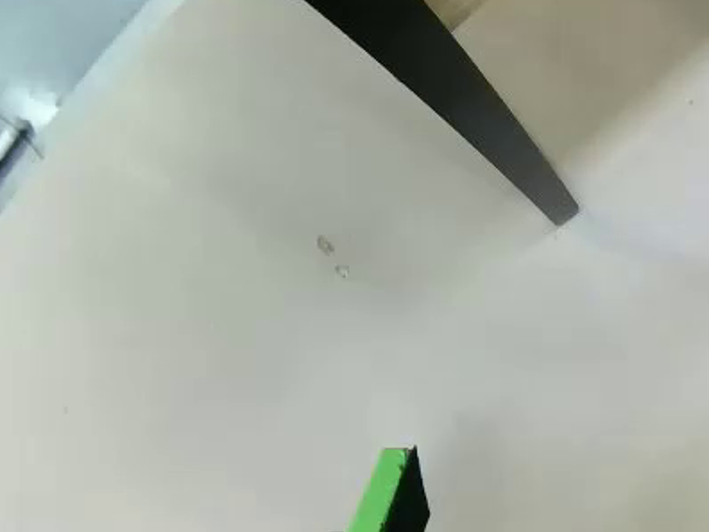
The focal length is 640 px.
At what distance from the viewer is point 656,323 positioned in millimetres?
203

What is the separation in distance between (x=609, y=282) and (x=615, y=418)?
4.6 centimetres

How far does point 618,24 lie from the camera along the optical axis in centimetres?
22.0

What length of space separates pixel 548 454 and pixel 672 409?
45 millimetres

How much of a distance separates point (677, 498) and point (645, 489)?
13mm

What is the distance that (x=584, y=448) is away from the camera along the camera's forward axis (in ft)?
0.663

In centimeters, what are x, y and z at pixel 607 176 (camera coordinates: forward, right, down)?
(21.3, 8.9, -3.2)

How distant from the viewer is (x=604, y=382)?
0.204m

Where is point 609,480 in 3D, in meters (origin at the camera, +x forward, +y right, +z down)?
(0.198, 0.087, 0.071)

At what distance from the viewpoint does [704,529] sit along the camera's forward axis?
0.616 ft

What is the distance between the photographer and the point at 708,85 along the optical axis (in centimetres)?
20.8

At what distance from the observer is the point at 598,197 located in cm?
21.3

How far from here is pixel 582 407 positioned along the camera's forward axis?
0.671 feet

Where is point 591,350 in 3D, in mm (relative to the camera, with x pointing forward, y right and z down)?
(207, 80, 28)

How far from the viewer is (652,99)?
213mm
